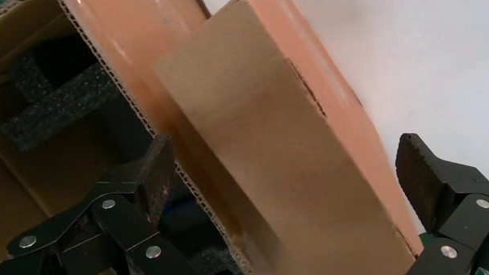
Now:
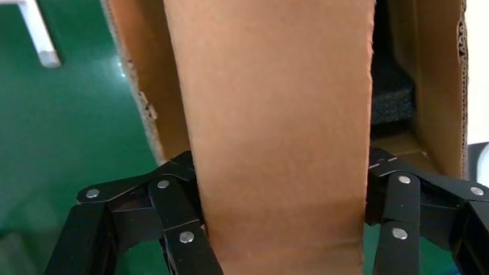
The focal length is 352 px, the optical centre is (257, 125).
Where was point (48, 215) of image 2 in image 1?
out of view
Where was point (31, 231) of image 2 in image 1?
out of view
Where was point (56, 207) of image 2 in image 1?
out of view
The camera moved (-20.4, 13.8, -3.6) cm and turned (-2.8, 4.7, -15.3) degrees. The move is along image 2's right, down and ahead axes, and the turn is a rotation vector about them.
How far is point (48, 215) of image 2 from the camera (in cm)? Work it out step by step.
Match in image 1: out of view, so can't triangulate
Estimated depth ≈ 120.8 cm
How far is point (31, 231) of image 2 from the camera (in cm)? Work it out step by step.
Match in image 1: out of view, so can't triangulate
Estimated depth ≈ 125.2 cm
